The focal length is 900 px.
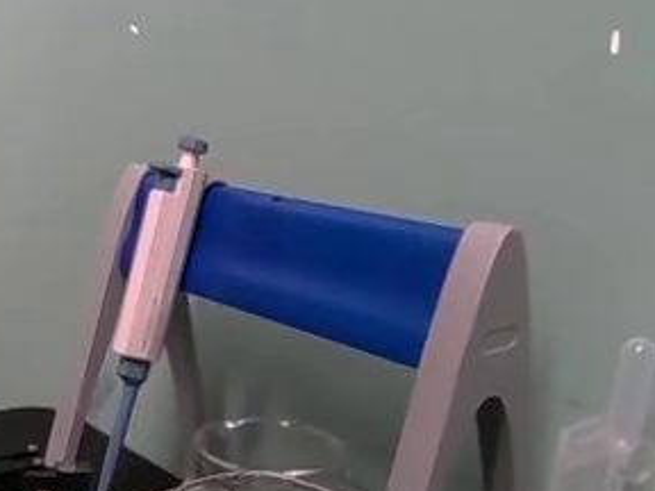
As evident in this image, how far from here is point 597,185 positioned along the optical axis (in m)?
0.472

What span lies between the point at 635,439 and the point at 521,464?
0.224ft

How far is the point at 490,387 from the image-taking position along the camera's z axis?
421mm

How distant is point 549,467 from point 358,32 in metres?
0.283

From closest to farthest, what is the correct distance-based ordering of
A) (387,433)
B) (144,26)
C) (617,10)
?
(617,10) → (387,433) → (144,26)

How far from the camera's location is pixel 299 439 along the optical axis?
56.5 cm

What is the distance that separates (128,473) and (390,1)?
0.426m

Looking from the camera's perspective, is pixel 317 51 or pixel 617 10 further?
pixel 317 51

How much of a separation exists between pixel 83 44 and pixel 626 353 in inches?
22.39

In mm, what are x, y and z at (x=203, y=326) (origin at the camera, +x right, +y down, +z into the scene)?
(-100, 65, 713)

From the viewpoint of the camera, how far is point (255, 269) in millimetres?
503

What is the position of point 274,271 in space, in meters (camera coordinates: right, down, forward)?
(-0.030, 0.015, 0.493)

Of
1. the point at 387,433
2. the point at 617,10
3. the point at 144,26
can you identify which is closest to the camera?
the point at 617,10

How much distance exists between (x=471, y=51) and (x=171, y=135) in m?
0.282

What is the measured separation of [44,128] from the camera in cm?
85.1

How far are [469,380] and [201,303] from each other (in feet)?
1.140

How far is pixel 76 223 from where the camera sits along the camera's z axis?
826 millimetres

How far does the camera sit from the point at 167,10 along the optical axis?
70.9cm

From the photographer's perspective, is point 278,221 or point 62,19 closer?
point 278,221

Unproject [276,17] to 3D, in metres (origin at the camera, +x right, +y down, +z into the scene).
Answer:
(-0.036, -0.153, 0.625)

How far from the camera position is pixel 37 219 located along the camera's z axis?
0.877 metres

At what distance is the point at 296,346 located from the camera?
637 mm

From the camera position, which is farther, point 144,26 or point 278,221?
point 144,26
